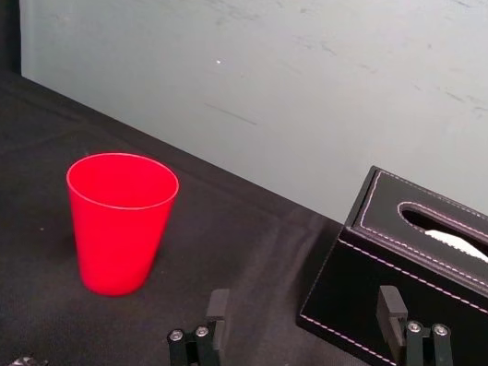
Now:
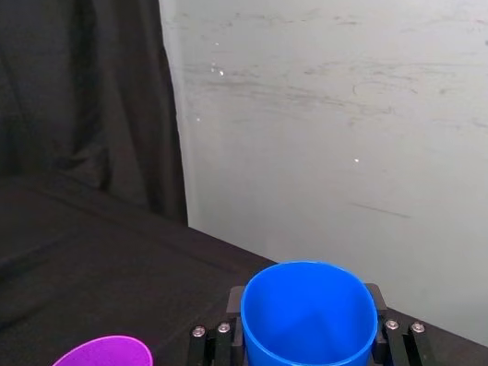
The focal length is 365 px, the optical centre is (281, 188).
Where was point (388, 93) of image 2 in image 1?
[257, 0]
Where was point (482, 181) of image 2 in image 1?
[319, 99]
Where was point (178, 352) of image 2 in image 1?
out of view
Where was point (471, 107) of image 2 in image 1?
[322, 31]
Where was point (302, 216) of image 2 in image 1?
[156, 110]
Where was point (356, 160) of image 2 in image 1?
[218, 62]
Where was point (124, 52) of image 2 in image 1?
out of view
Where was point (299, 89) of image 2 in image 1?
out of view
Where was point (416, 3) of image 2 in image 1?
out of view
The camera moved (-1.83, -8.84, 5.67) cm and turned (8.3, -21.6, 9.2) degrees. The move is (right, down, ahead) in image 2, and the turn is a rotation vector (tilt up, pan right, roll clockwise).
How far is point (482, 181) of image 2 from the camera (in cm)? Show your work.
Same point in image 1: (319, 99)
Lens distortion: small
Corrected for the turn = (319, 99) rotated by (-8.3, 21.6, -9.2) degrees = (455, 130)
Parallax in y = 130 - 181 = -51 px
Pixels from centre = 130 - 188 = -58 px
Depth = (focal length * move down - pixels from centre * move ahead) / parallax = (365 * (-8.84) - (-58) * 5.67) / (-51) = (-3226.6 - (-328.86)) / (-51) = -2897.74 / (-51) = 56.8 cm
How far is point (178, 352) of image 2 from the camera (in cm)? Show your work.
Same point in image 1: out of view, so can't triangulate
Depth by eye ~ 33.1 cm
